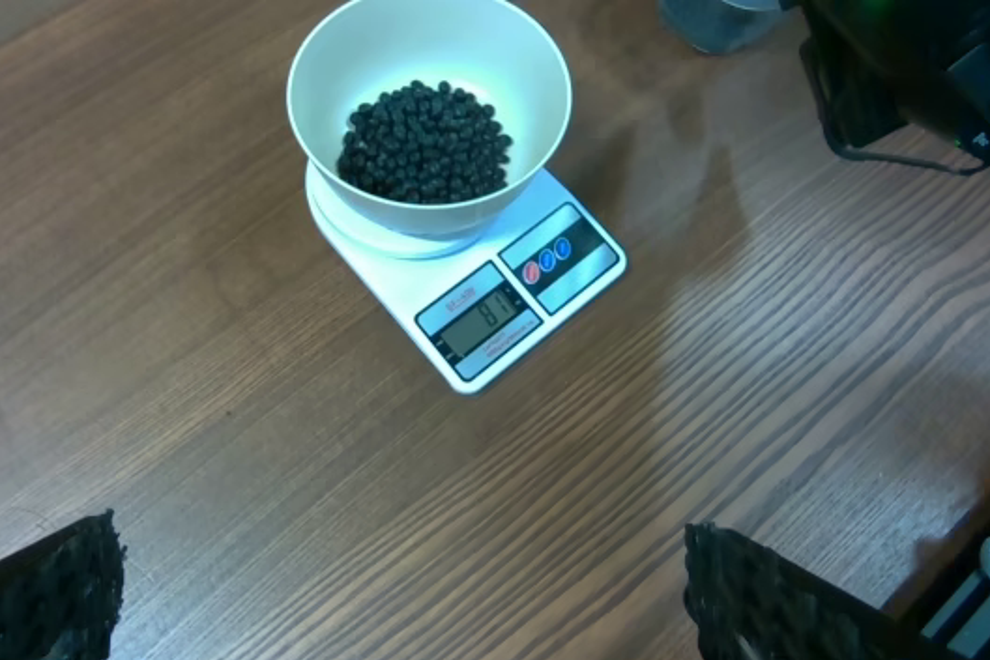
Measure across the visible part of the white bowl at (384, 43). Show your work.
Real size ~ 16.0 cm
Opposite edges: (291, 117), (567, 117)
Size in pixels = 567 - 291 = 276 px
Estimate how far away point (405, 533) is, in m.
0.370
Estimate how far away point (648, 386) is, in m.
0.399
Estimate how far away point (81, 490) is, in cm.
37.9
